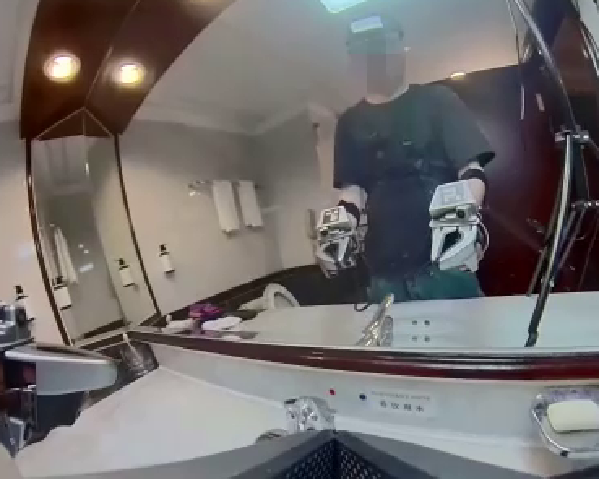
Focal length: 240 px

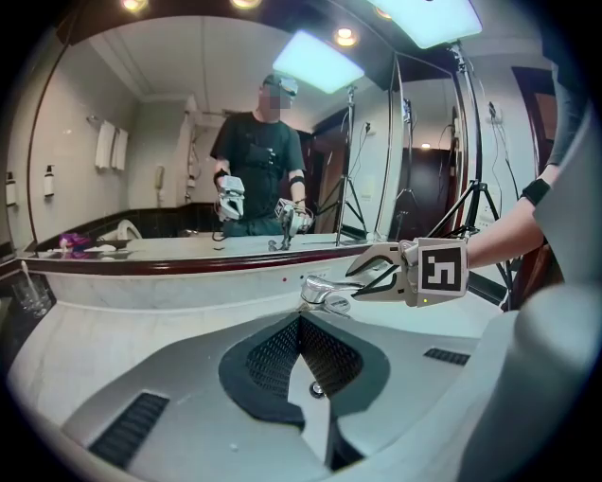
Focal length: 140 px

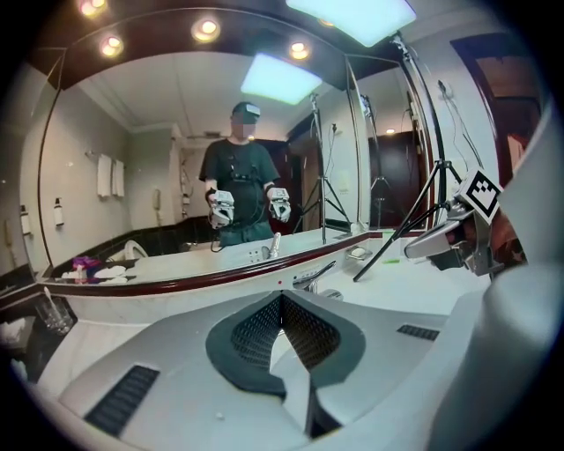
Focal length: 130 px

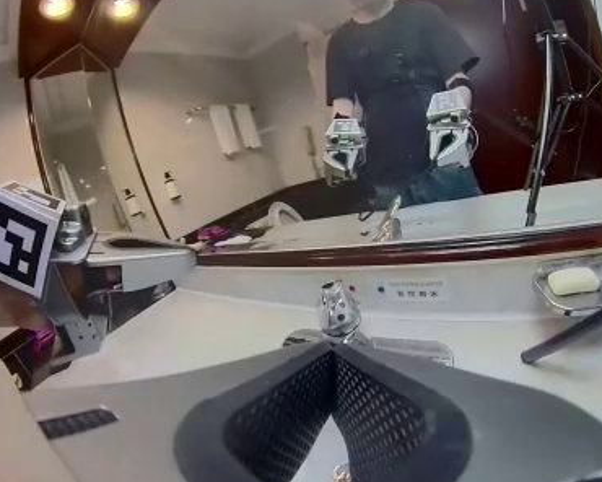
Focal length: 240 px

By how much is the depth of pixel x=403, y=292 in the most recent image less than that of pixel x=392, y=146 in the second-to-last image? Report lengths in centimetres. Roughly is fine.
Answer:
27 centimeters.
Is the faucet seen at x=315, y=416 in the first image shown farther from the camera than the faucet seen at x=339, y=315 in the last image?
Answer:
No.
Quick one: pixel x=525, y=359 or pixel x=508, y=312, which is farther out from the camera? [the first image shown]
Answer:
Pixel x=508, y=312.
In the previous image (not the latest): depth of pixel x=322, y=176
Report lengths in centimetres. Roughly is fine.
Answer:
76 centimeters.
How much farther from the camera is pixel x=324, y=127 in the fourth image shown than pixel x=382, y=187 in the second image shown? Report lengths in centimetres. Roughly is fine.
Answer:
91 centimeters.
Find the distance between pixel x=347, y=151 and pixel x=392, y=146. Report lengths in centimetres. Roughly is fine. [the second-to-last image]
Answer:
34 centimeters.
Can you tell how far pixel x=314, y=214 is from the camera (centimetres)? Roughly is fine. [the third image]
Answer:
142 centimeters.
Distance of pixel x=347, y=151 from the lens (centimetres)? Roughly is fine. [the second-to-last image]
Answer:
90 centimeters.
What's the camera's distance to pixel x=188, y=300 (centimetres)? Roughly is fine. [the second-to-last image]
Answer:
27 centimeters.
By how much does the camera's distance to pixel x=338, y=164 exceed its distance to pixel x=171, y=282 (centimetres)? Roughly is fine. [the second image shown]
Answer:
131 centimeters.
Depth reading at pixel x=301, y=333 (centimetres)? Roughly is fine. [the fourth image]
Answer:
44 centimeters.
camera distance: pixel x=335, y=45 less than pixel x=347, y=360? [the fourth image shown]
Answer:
No.
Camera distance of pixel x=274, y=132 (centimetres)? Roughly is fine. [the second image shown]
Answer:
72 centimeters.
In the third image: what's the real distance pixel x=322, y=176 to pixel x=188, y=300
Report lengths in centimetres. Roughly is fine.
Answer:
84 centimeters.
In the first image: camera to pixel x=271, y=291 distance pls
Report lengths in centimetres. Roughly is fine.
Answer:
176 centimeters.
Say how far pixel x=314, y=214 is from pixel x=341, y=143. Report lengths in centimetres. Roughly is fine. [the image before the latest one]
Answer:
75 centimeters.
